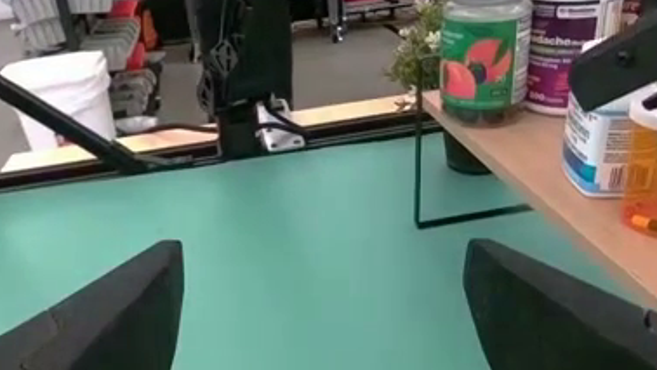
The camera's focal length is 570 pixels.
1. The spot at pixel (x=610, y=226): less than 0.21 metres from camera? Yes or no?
No.
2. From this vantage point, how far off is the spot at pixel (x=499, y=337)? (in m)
0.097 metres.
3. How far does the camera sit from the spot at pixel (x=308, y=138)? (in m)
0.762 metres.
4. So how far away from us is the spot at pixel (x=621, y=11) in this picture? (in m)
0.423 metres.
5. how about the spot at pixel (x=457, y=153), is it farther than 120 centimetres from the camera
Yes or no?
No.
